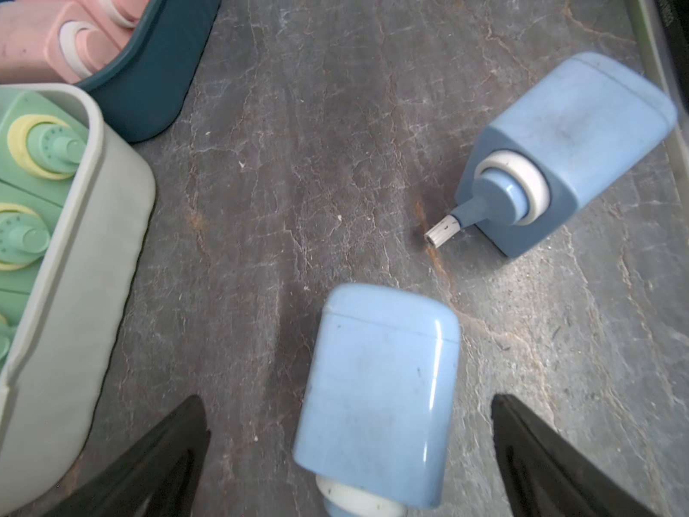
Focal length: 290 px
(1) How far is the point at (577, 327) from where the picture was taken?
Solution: That's 6.6in.
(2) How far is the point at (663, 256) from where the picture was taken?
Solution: That's 6.7in.
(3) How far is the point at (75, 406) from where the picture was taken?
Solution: That's 6.5in.
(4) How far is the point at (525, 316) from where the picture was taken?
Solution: That's 6.8in.
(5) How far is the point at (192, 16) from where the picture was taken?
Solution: That's 9.5in.
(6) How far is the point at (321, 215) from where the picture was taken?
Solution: That's 8.2in.
